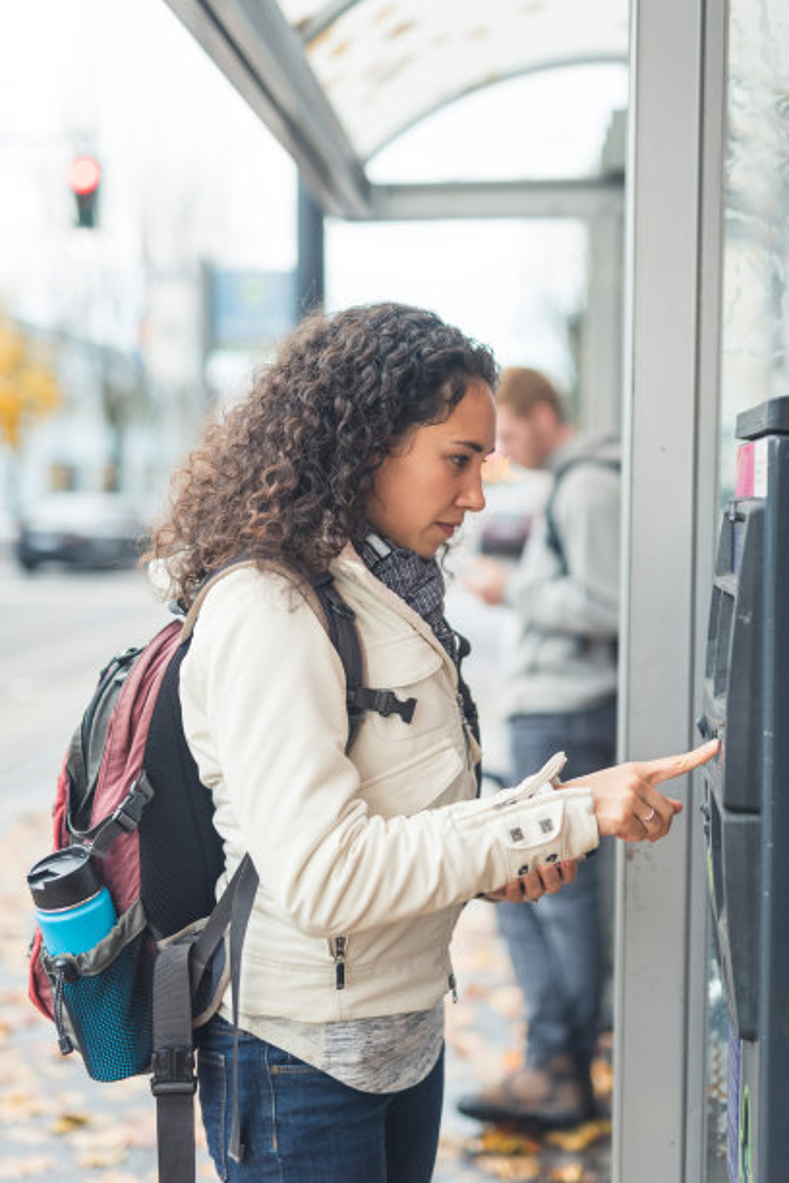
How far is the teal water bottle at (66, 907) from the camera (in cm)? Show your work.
Endpoints: (54, 851), (88, 952)
True size ≈ 13.6 cm
Size in the image = sqrt((88 - 54)^2 + (952 - 851)^2) = 107 px
Focal length ≈ 1250 px
Distance = focal length * true size / size in the image = 1250 * 13.6 / 107 = 158.9 cm
